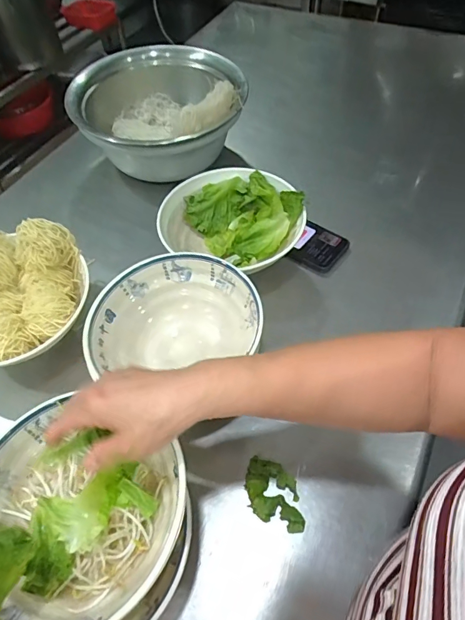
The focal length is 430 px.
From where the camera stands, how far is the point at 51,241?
23.03 inches

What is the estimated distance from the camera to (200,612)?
0.44m

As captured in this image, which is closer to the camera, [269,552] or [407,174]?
[269,552]

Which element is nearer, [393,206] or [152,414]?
[152,414]

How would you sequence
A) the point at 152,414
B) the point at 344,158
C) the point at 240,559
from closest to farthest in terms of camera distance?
1. the point at 152,414
2. the point at 240,559
3. the point at 344,158

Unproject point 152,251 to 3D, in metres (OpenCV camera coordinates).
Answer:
(-0.140, -0.102, 0.744)

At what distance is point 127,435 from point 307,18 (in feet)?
4.47

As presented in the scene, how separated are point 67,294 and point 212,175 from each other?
0.30 metres

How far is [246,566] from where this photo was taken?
46.2 centimetres

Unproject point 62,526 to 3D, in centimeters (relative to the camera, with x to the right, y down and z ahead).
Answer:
(-15.4, 19.6, 38.6)

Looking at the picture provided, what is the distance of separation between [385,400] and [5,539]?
282 mm

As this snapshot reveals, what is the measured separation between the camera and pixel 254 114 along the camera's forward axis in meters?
0.96

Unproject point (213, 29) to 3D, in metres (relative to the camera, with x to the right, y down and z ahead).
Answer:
(-0.063, -0.933, 1.413)

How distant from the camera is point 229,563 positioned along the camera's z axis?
463 millimetres

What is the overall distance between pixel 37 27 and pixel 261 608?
2.10 meters

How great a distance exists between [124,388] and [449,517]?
229 millimetres

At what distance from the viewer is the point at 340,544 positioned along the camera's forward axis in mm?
467

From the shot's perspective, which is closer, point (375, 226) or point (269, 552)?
point (269, 552)

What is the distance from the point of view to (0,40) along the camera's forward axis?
5.486 feet

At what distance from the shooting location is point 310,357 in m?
0.34

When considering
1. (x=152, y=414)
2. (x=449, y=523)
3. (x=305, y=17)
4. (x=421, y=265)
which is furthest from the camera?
(x=305, y=17)

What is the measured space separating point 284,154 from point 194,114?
215 mm

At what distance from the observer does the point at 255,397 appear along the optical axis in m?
0.33
